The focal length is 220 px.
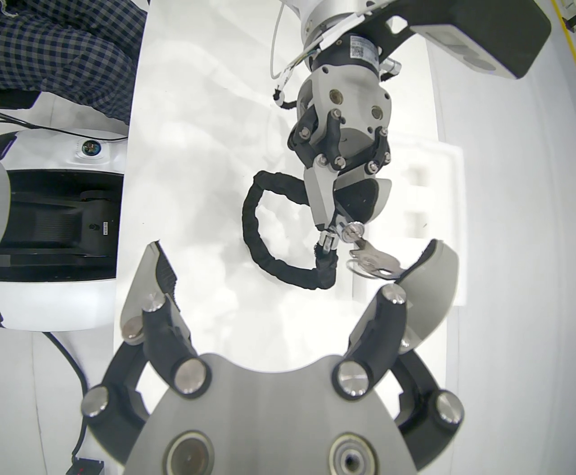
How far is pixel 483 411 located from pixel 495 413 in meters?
0.106

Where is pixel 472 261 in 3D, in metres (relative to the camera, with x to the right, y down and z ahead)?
(1.061, 0.182, 1.125)

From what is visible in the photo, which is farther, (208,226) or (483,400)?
(483,400)

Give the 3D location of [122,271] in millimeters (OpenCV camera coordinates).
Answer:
(-255, 70, 339)

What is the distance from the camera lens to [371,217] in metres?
0.157

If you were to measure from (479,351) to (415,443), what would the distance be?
63.13 inches

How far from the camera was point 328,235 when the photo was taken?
0.170 metres

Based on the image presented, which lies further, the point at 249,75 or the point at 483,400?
the point at 483,400

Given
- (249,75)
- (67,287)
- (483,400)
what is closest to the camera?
(249,75)

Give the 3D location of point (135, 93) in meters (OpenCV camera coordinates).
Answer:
(-0.254, -0.237, 0.360)

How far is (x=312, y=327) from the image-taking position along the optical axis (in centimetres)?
37.9

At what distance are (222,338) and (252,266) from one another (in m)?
0.131

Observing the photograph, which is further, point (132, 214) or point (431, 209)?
point (431, 209)

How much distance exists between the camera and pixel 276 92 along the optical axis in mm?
192

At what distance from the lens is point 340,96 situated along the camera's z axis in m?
0.160

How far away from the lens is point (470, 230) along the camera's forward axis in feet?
3.738

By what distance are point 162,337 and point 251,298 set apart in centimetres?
31.1

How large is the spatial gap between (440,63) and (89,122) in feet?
6.272

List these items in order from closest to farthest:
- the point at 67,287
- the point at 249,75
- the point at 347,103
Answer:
1. the point at 347,103
2. the point at 249,75
3. the point at 67,287

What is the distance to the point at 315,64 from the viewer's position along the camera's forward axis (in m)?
0.177

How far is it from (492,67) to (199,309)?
416mm

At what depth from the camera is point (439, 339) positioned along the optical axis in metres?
0.405

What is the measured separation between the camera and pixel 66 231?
0.590 m
